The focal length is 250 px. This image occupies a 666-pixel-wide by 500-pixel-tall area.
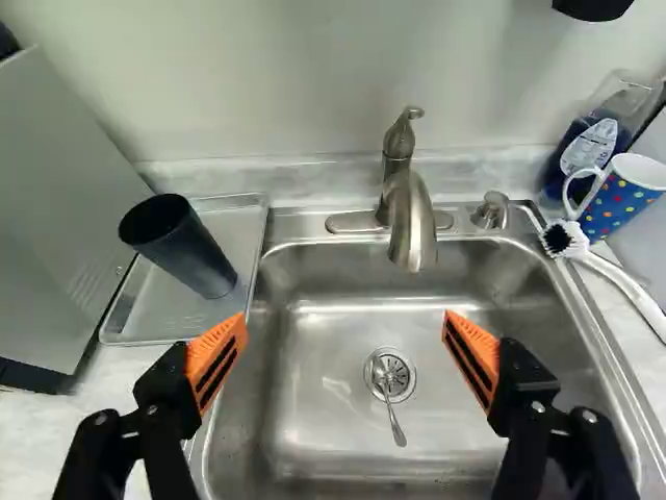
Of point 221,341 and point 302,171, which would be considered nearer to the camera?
point 221,341

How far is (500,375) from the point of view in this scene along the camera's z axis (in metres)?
0.12

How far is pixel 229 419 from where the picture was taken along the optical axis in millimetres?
358

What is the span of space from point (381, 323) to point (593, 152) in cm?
50.8

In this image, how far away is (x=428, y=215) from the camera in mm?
252

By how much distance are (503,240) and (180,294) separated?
606 millimetres

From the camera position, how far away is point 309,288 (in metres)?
0.60

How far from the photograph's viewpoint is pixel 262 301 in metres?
0.47

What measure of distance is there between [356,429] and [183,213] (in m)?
0.49

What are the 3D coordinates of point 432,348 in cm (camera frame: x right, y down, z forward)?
(20.8, 20.5, 57.7)

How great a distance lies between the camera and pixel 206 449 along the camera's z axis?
12.30 inches

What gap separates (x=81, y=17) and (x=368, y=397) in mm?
789

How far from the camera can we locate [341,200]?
55.8 centimetres

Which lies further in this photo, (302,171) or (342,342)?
(342,342)

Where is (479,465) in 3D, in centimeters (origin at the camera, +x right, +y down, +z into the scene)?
(24.8, 37.2, 44.4)

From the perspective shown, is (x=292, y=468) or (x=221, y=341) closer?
(x=221, y=341)

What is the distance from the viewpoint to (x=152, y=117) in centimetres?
44.6
